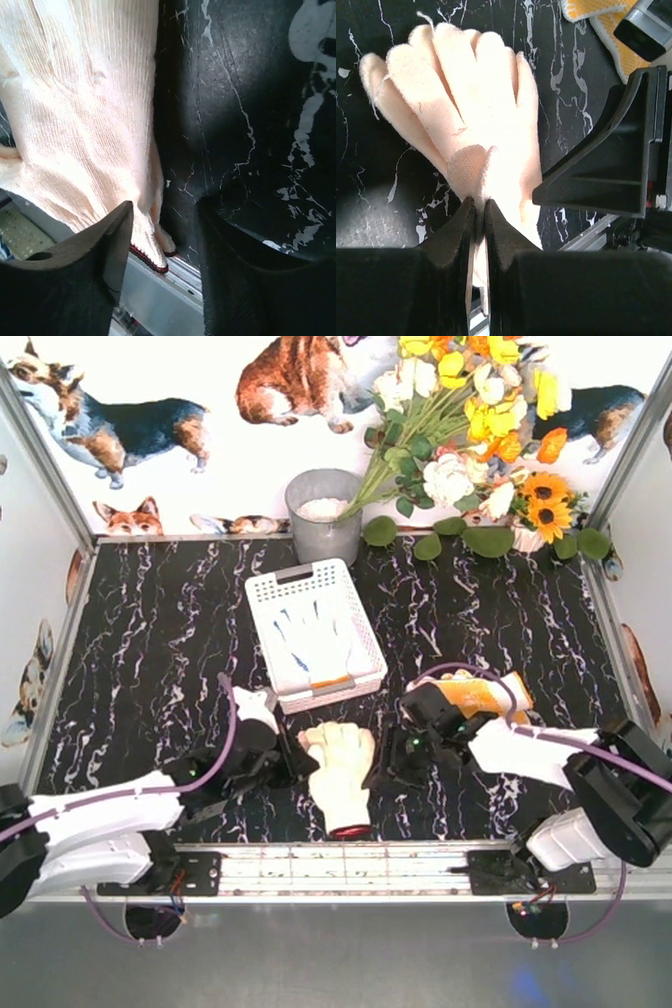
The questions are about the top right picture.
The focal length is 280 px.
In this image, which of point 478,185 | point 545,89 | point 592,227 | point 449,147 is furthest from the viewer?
point 592,227

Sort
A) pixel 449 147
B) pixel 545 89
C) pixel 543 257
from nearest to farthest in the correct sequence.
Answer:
1. pixel 543 257
2. pixel 449 147
3. pixel 545 89

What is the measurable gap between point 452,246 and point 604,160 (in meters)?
0.154

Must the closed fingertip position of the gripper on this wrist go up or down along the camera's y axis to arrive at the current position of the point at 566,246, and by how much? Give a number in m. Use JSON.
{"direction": "down", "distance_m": 0.070}

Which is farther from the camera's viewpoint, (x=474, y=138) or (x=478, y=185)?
(x=474, y=138)

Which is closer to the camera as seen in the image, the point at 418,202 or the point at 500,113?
the point at 418,202

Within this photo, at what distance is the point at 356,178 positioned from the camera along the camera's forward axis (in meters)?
0.152

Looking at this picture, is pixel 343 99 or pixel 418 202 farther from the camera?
pixel 418 202

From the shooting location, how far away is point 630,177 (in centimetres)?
19.6

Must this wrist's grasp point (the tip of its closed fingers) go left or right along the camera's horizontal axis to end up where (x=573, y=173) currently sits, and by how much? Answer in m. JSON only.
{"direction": "right", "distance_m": 0.065}

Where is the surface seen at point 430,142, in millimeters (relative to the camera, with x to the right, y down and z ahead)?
(-45, -16, 165)

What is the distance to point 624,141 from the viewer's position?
7.82 inches

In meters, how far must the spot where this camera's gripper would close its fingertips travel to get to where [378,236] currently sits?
0.072

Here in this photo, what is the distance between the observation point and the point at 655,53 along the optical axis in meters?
0.210

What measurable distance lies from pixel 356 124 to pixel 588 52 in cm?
25.2

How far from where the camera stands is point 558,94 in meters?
0.274

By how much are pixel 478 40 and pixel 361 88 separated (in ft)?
0.283

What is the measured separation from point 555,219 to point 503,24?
19.6cm

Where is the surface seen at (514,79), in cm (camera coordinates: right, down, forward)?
(0.8, -6.8, 21.4)

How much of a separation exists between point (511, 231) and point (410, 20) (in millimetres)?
145

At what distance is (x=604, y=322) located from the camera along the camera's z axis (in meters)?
0.030

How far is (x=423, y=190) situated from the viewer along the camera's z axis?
184 millimetres

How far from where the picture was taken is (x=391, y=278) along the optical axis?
0.101 ft

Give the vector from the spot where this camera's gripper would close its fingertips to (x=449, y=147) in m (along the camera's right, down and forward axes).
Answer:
(-0.020, -0.032, 0.015)

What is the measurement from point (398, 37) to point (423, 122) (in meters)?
0.055

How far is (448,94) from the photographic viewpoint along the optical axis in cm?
17.1

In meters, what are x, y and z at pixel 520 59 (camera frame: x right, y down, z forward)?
(0.012, -0.083, 0.212)
